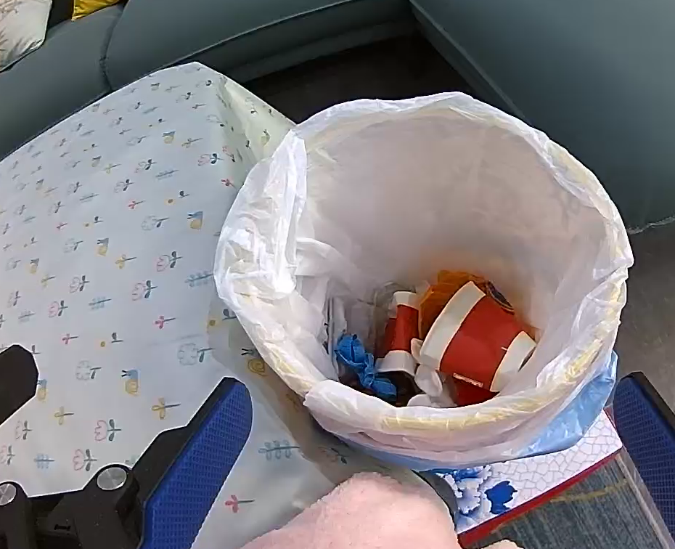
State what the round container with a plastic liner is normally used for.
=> holding rubbish
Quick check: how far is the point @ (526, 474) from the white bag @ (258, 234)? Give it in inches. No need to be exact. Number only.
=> 14
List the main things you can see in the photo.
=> lined bin, red and white paper cups, crumpled blue item, patterned tablecloth, sofa, cushions, gripper jaws, fluffy pink item
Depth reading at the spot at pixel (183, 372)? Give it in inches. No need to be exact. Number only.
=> 11
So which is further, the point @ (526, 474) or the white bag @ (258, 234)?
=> point @ (526, 474)
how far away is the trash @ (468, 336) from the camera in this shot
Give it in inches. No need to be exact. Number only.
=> 15
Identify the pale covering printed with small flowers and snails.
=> It is a patterned tablecloth.
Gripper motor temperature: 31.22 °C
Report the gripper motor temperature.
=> 31.22 °C
